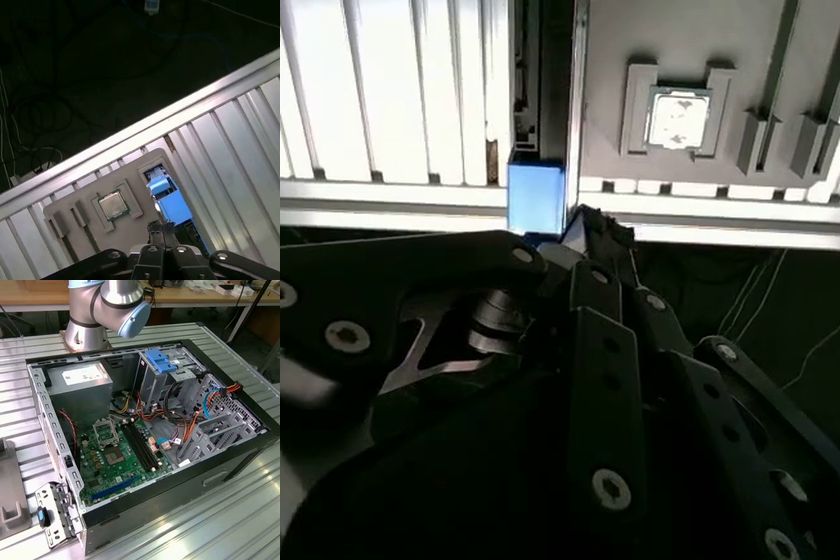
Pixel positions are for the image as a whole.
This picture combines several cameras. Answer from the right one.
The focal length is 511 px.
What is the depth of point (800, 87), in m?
0.305
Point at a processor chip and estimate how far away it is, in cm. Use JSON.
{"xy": [679, 115], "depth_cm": 30.5}
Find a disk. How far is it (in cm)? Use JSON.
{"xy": [535, 196], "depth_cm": 18.5}
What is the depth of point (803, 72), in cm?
30.1
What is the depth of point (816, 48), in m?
0.295
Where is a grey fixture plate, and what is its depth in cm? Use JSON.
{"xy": [700, 28], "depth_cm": 29.0}
